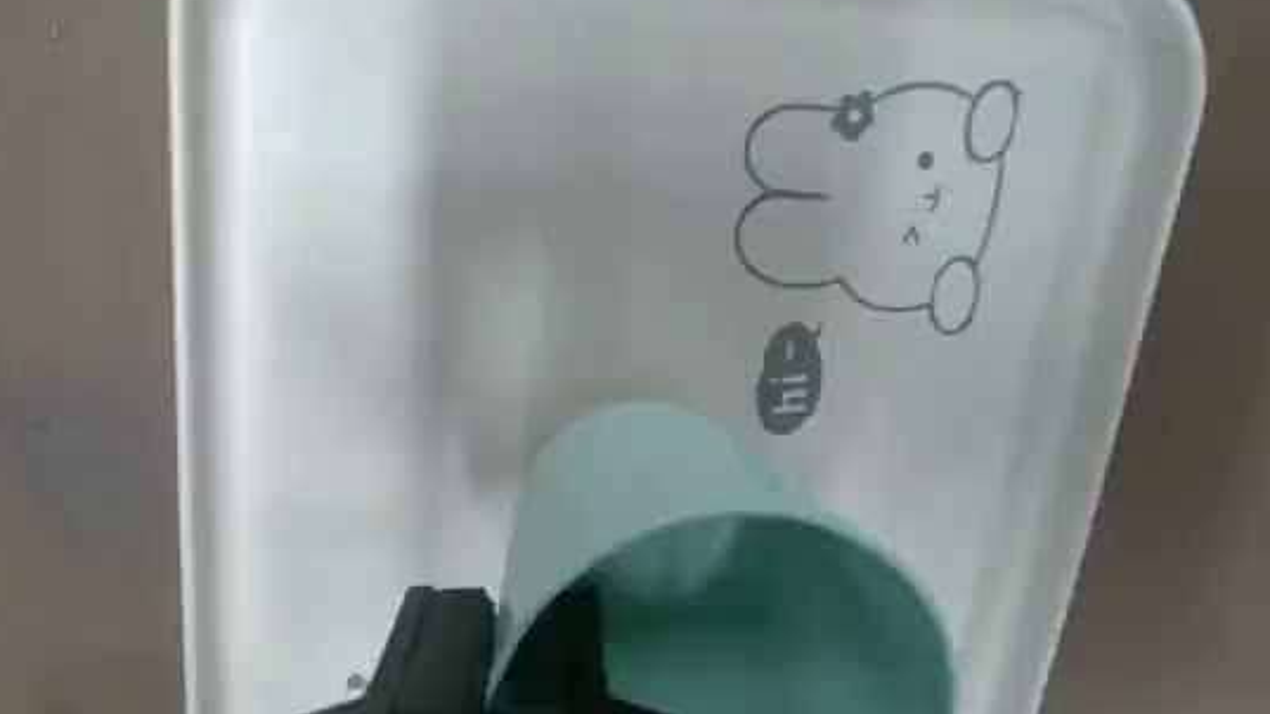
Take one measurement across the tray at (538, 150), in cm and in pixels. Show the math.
True size ~ 22.5 cm
Opposite edges: (178, 293), (1120, 408)
Size in pixels = sqrt((1120 - 178)**2 + (408 - 293)**2) = 949 px
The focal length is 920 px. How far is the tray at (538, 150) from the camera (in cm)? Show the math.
Depth = focal length * true size / size in pixels = 920 * 22.5 / 949 = 21.8 cm
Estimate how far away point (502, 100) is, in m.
0.197
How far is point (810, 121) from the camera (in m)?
0.205
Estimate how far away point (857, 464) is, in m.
0.231
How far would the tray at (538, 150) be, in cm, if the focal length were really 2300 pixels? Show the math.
Depth = focal length * true size / size in pixels = 2300 * 22.5 / 949 = 54.5 cm
